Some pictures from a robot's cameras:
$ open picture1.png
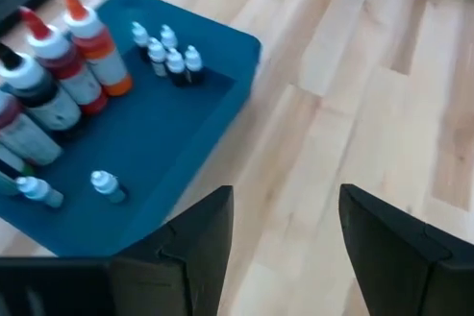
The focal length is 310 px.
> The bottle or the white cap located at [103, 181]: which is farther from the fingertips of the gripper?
the bottle
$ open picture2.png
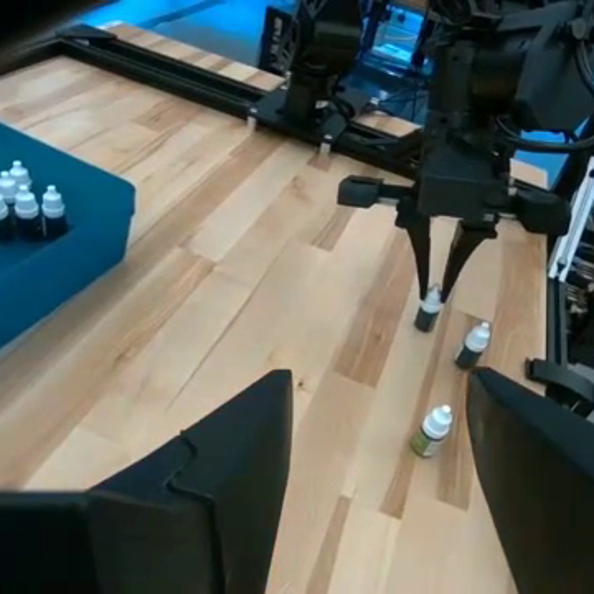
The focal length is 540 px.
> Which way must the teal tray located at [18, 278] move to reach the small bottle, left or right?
right
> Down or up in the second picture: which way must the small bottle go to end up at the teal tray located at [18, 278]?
up
